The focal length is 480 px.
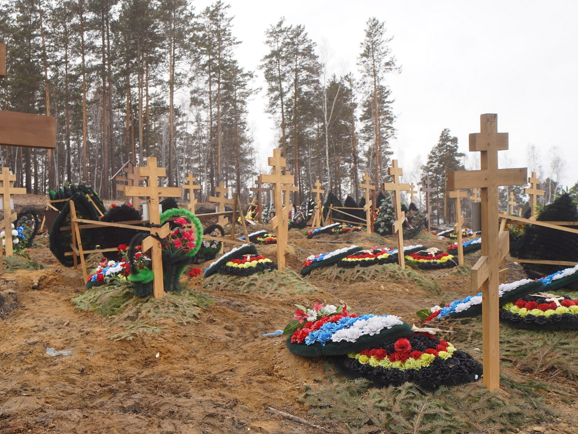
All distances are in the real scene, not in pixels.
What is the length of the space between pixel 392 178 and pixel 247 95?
1719 cm

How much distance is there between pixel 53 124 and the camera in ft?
7.34

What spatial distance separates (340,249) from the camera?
15079 mm

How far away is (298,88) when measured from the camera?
3001cm

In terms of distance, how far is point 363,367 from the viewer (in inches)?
196

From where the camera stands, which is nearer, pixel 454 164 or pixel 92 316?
pixel 92 316

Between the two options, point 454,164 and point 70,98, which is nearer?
point 70,98

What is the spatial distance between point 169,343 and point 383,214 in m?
19.2

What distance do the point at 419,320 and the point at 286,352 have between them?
260cm

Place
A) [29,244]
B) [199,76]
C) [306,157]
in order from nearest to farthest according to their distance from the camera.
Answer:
1. [29,244]
2. [199,76]
3. [306,157]

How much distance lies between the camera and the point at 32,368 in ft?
17.5

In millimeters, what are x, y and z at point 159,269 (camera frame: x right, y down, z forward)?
(-2178, 880, 7823)

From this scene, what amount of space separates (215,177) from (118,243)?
20860 mm

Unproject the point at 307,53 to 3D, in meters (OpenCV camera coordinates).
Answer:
(0.75, -9.35, 30.04)

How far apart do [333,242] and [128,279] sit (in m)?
12.1

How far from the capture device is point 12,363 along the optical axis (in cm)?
546

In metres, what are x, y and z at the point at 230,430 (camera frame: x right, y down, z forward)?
(-0.49, 1.78, 3.88)

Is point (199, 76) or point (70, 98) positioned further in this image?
point (199, 76)

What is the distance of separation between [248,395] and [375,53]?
26869 millimetres

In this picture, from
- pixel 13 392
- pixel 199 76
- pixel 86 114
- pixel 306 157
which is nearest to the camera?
pixel 13 392

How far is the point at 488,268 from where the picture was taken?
5041 mm

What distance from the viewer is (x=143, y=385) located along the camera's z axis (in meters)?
4.93

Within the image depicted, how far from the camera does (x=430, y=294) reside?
447 inches
